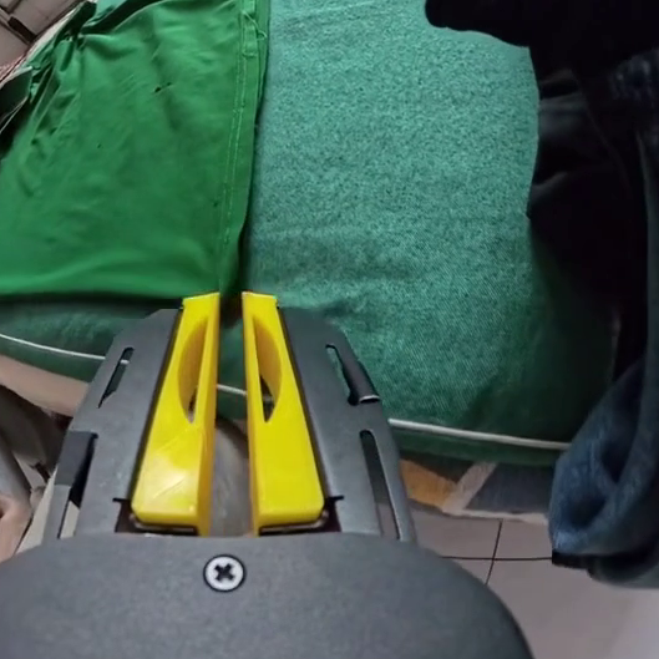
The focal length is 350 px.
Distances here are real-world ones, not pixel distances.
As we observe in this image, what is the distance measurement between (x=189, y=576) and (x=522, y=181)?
245 mm

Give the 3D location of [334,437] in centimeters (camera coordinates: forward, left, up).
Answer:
(7.7, -0.2, -2.4)

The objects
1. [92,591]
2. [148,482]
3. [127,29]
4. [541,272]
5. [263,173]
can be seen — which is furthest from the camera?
[127,29]

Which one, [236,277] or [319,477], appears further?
[236,277]

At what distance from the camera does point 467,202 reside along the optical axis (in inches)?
8.01

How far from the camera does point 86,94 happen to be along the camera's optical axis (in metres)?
0.37

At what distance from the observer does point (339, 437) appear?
77mm

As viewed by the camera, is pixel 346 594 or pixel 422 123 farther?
pixel 422 123

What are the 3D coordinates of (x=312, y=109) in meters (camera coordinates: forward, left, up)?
(0.253, 0.006, 0.177)

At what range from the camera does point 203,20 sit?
0.33 m

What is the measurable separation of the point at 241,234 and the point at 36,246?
0.31 m

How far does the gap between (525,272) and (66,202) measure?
0.46 meters

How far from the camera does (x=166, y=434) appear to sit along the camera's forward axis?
6.9cm

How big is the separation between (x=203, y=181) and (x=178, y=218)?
0.127 ft

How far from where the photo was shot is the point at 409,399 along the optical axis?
183 mm

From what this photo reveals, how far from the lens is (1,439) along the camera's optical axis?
0.46 m

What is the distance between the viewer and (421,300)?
0.20 m

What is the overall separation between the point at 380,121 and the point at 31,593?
0.959 feet

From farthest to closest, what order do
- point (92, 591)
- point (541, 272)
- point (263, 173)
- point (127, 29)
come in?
point (127, 29) → point (263, 173) → point (541, 272) → point (92, 591)

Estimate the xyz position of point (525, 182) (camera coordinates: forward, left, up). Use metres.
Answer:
(0.196, -0.126, 0.086)

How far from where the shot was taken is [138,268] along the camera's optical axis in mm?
261

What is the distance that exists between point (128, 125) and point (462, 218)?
368 millimetres

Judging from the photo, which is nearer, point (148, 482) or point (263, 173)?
point (148, 482)
